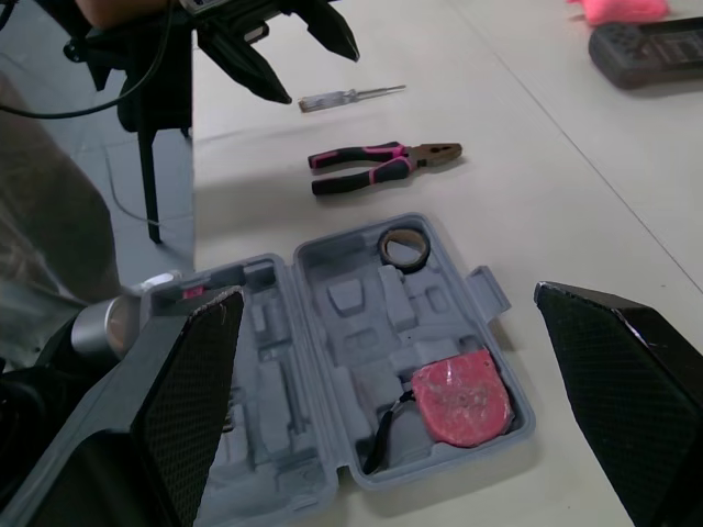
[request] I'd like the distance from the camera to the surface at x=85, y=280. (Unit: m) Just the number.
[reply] 0.904
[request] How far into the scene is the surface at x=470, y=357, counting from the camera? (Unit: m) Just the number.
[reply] 0.297
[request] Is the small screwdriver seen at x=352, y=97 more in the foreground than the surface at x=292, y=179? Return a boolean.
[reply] false
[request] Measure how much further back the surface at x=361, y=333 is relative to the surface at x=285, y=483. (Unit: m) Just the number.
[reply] 0.061
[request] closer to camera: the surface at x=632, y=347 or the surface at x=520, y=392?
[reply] surface at x=632, y=347
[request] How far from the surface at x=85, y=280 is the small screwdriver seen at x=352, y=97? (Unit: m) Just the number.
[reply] 0.731
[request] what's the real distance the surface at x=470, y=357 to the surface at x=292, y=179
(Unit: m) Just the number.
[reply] 0.251
